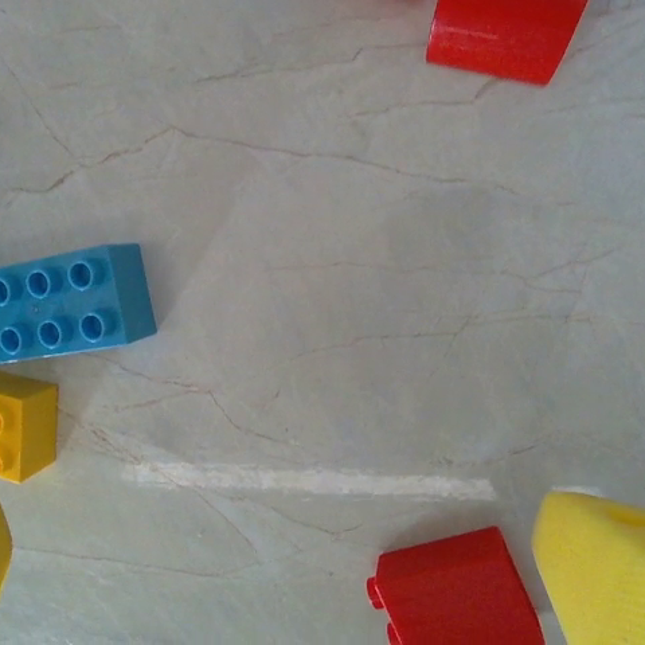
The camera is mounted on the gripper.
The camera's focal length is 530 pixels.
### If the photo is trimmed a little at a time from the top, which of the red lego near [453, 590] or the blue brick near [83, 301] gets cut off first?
the blue brick

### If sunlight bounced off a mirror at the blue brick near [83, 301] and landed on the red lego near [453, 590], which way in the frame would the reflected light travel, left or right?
right

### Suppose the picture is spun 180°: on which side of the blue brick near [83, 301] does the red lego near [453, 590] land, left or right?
left

